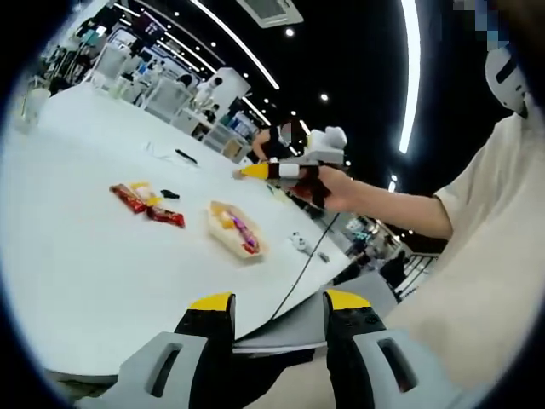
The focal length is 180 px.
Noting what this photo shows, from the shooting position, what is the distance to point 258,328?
282mm

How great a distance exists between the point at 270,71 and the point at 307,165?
4569 millimetres

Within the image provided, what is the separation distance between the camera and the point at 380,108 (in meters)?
2.474

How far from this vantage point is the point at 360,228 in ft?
16.017

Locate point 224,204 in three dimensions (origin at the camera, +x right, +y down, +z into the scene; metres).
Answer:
(-0.154, -0.011, 0.528)

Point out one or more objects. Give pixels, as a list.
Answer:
- big white desk [77,256]

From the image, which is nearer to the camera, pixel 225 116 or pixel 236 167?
pixel 236 167

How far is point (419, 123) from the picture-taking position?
1.896 meters

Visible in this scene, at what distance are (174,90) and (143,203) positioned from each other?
2.123 metres

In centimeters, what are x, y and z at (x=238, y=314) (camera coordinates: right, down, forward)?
(-6.4, 18.1, 26.6)

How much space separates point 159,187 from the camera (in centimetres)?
38.6

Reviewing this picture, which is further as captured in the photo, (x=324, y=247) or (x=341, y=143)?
(x=324, y=247)

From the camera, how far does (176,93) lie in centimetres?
160.9

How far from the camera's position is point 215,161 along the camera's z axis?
3.452 ft

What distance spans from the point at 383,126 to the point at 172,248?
381.2 centimetres

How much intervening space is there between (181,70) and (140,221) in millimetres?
6051

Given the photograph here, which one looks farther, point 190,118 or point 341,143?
point 190,118

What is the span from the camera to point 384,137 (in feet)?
10.028
